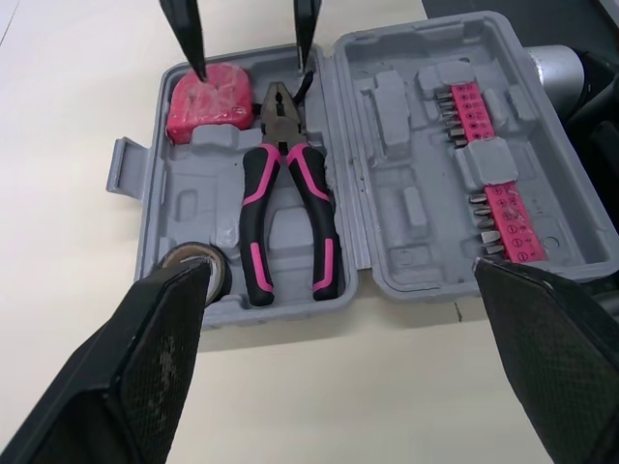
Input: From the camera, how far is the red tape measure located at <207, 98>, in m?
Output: 0.261 m
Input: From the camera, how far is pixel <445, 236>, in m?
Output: 0.207 m
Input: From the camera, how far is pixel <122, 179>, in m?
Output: 0.224 m
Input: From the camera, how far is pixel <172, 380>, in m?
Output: 0.073 m
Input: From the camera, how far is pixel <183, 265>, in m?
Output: 0.088 m
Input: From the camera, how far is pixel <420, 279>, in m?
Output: 0.191 m
